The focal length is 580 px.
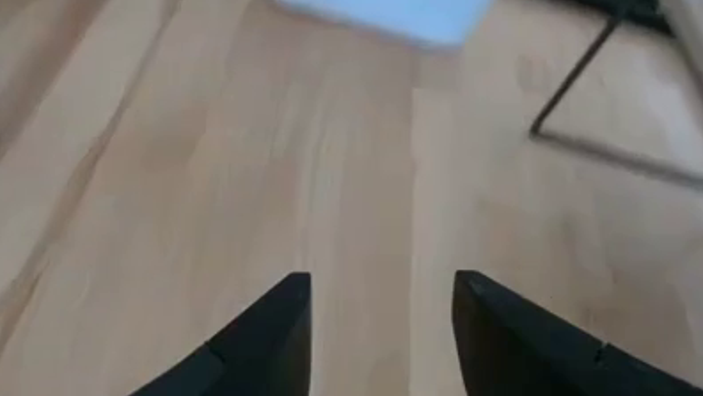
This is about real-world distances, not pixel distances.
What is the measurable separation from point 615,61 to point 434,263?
1.118ft

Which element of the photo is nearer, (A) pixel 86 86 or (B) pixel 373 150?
(A) pixel 86 86

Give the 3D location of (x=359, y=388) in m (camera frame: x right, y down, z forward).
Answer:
(0.004, 0.092, 0.278)

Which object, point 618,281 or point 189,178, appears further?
point 618,281

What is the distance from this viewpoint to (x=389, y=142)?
1.279ft

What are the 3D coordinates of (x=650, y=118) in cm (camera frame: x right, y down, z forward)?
(26.1, -7.0, 51.0)

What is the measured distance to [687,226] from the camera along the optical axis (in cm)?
43.0

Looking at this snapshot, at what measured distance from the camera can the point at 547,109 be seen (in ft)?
1.391

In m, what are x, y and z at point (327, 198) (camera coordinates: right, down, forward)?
(-0.015, 0.000, 0.344)

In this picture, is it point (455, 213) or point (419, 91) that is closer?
point (455, 213)

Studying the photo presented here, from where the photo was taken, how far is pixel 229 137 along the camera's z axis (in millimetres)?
350

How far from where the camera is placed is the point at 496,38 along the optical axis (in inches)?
20.29

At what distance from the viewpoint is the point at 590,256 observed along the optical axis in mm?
380

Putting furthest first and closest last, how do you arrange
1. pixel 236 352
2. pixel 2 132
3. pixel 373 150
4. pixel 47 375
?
pixel 373 150 → pixel 2 132 → pixel 47 375 → pixel 236 352

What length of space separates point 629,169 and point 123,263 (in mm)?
375

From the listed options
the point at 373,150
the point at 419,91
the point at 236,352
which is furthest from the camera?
the point at 419,91

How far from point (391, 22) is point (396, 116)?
0.322ft

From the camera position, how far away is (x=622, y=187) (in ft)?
1.429

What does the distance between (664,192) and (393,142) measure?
0.728 ft

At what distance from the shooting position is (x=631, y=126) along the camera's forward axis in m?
0.490

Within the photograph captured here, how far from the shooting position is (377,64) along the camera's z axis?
1.444ft

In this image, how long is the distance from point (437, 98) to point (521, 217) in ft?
0.368

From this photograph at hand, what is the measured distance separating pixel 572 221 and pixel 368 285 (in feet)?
0.545
